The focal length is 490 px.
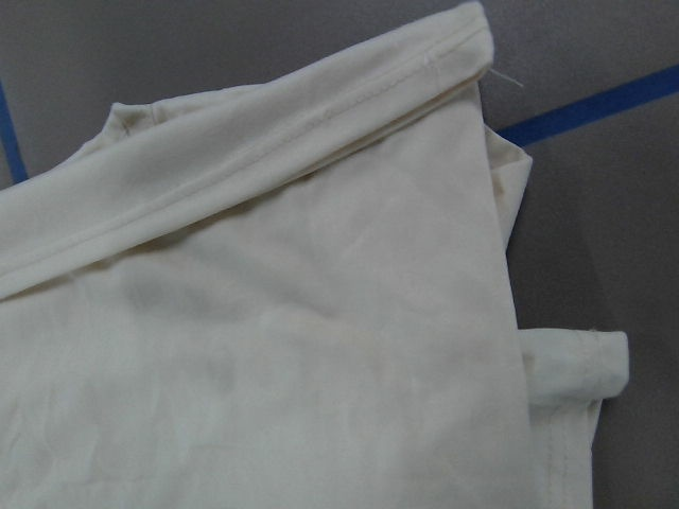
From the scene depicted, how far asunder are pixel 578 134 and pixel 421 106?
64mm

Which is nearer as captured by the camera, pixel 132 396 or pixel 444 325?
pixel 444 325

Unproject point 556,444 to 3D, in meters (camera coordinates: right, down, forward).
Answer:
(0.084, 0.075, 0.191)

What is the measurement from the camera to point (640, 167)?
7.58 inches

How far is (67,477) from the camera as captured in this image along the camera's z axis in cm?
24.4

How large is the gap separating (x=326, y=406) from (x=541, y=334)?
92 mm

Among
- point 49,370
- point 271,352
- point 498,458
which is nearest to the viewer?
point 498,458

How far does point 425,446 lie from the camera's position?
192mm

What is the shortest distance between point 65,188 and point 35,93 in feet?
0.202

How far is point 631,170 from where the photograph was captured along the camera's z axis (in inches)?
7.61

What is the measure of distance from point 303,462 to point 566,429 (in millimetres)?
107

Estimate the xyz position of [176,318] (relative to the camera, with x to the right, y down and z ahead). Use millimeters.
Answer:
(-77, 31, 229)

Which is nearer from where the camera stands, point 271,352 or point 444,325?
point 444,325

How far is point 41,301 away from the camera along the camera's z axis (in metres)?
0.252

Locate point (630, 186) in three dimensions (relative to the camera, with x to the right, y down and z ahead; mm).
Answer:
(114, -26, 193)

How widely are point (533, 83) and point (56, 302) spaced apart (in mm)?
248

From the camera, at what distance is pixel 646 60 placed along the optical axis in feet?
0.629

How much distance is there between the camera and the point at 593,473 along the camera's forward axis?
0.648 ft

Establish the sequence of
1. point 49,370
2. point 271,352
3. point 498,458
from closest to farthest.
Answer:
point 498,458, point 271,352, point 49,370

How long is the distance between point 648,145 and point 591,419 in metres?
0.110

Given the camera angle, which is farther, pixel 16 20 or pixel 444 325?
pixel 16 20

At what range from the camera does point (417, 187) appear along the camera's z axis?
0.203m

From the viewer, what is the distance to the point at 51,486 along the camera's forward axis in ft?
0.810
